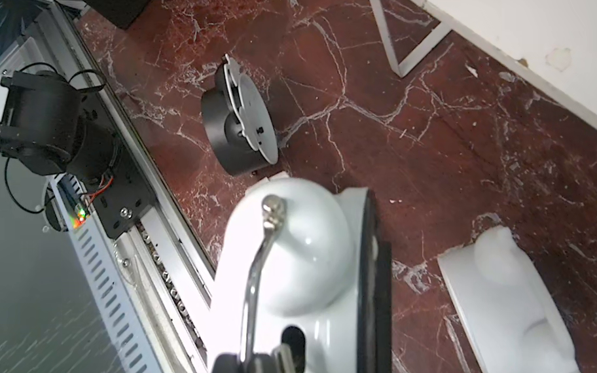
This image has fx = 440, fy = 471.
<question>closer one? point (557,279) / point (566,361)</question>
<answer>point (566,361)</answer>
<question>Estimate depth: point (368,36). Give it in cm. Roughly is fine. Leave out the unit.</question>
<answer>45</answer>
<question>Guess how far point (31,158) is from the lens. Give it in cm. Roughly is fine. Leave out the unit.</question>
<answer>41</answer>
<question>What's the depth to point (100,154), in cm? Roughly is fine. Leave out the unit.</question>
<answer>49</answer>
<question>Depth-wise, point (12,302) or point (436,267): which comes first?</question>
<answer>point (436,267)</answer>
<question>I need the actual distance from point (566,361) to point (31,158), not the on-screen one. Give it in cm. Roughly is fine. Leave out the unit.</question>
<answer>44</answer>
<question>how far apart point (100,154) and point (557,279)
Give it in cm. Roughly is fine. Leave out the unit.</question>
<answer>45</answer>
